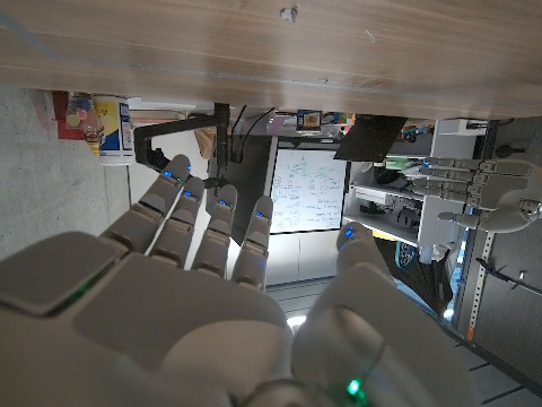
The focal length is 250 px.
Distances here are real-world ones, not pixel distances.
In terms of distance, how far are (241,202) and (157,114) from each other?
0.640 m

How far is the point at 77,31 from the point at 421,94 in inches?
24.37

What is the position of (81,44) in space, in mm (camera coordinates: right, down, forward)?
(-238, -184, 303)

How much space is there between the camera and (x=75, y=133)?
78.8cm

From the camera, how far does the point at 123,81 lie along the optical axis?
0.471 m

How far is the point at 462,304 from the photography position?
2252 millimetres

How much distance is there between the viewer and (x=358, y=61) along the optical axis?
36.7 cm

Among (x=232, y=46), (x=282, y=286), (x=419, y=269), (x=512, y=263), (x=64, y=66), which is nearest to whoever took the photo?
(x=232, y=46)

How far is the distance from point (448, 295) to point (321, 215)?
1.306 meters

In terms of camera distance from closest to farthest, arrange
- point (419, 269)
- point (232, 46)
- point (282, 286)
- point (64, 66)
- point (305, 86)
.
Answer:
point (232, 46), point (64, 66), point (305, 86), point (419, 269), point (282, 286)

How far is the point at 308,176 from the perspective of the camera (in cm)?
243.4

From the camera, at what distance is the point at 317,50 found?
324 millimetres

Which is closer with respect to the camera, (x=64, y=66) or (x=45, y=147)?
(x=64, y=66)

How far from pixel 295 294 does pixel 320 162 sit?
1.349 metres

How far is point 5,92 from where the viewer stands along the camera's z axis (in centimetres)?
57.0

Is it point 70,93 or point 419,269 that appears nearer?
point 70,93

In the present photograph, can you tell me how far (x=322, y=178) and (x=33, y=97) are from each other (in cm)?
214.7

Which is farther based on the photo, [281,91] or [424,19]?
[281,91]

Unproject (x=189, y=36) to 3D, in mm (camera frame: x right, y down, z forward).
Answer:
(-94, -175, 284)

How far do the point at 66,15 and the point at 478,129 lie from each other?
1.355 meters

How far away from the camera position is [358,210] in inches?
110.28

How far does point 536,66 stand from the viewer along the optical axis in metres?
0.390

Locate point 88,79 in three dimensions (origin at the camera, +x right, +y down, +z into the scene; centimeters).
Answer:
(-34.7, -21.6, 45.7)
